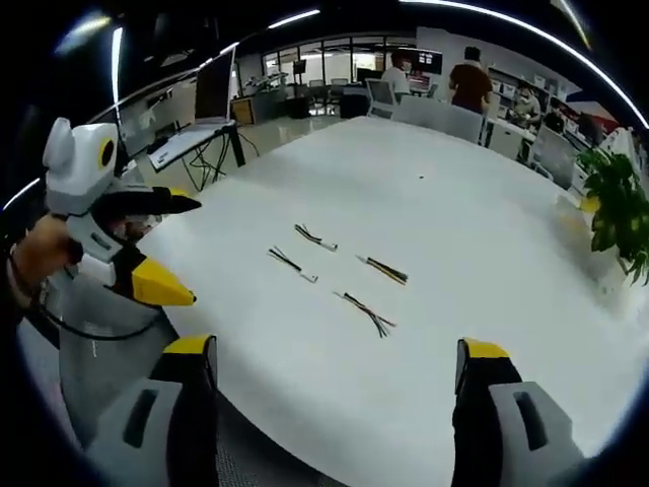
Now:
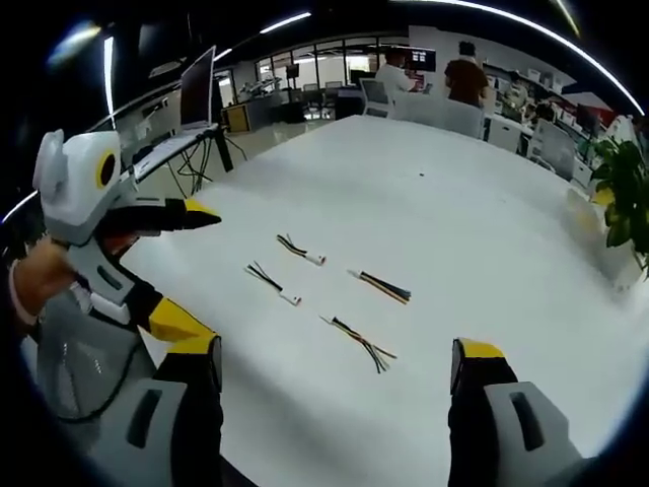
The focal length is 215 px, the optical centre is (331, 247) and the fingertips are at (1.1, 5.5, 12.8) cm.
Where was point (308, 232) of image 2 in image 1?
[323, 223]
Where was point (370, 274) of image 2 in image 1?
[375, 259]
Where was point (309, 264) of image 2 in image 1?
[324, 250]
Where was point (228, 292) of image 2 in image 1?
[252, 272]
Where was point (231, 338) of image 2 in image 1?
[255, 309]
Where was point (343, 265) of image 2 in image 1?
[352, 251]
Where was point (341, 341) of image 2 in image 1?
[349, 311]
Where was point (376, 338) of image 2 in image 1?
[379, 310]
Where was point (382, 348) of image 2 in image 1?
[385, 318]
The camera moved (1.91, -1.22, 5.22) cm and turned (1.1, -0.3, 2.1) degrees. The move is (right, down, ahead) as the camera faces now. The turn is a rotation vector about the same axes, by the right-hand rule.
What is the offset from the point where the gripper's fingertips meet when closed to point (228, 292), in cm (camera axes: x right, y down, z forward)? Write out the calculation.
Match in image 1: (252, 272)
Lens distortion: too large to triangulate
Depth by eye ~ 26.2 cm
Right of the camera ~ -13.9 cm
Down from the camera ~ 6.1 cm
From the fingertips = (right, down, depth) - fingertips = (-13.9, 6.1, 26.2) - (1.1, 5.5, 12.8) = (-15.0, 0.6, 13.4) cm
Is that point where the fingertips would close? no
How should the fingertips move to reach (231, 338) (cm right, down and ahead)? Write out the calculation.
Match in image 1: (255, 309)
Lens distortion: too large to triangulate
Depth by eye ~ 21.5 cm
Right of the camera ~ -11.6 cm
Down from the camera ~ 10.6 cm
From the fingertips = (right, down, depth) - fingertips = (-11.6, 10.6, 21.5) - (1.1, 5.5, 12.8) = (-12.7, 5.1, 8.7) cm
Is that point where the fingertips would close? no
